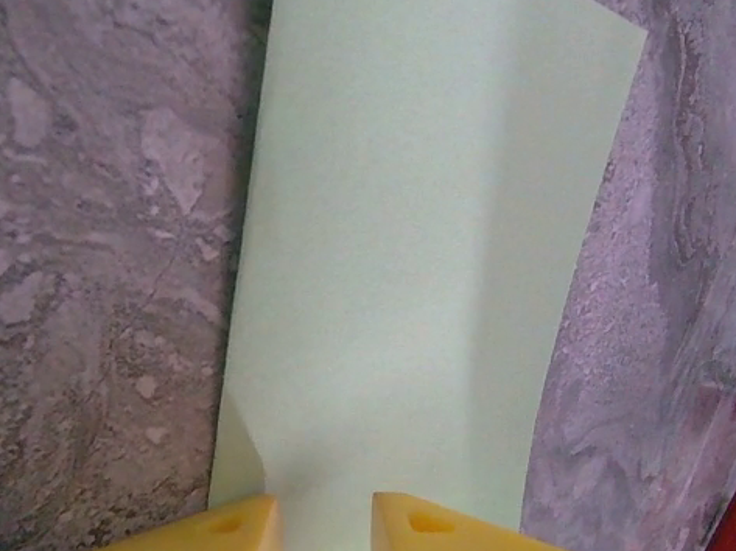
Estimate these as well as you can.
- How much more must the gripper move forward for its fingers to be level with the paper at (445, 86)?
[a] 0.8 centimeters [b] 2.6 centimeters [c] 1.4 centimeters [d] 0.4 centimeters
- b
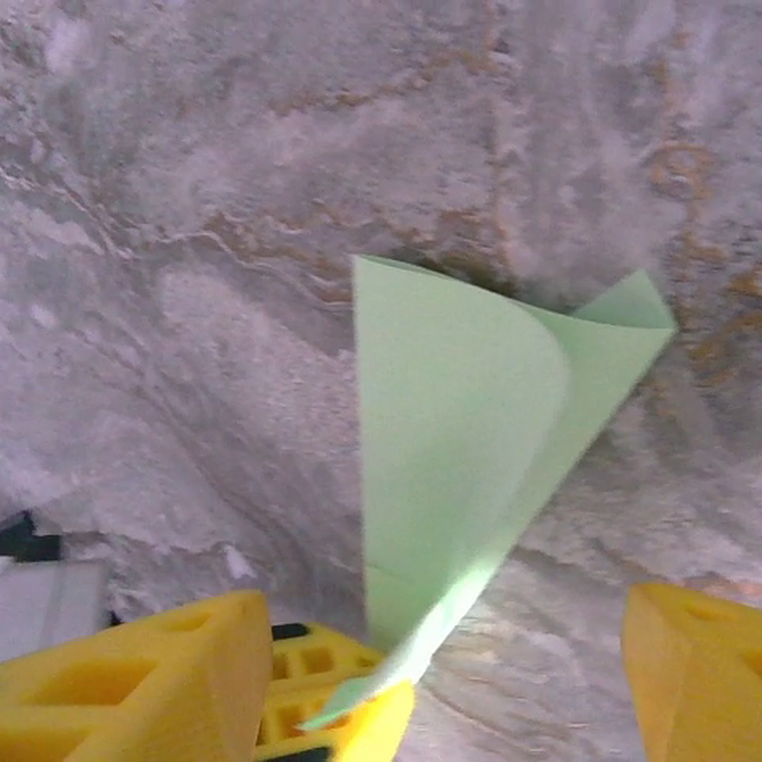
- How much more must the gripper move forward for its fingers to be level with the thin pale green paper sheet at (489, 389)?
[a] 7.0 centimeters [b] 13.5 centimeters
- a
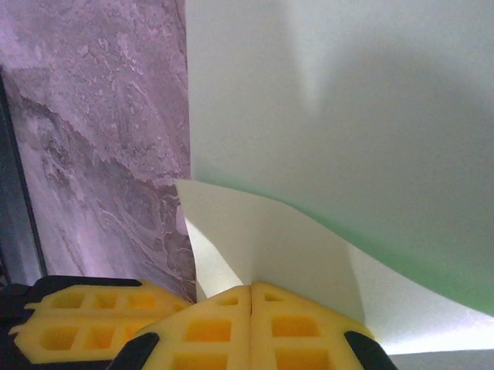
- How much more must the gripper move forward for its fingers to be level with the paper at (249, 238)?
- 0.6 centimeters.
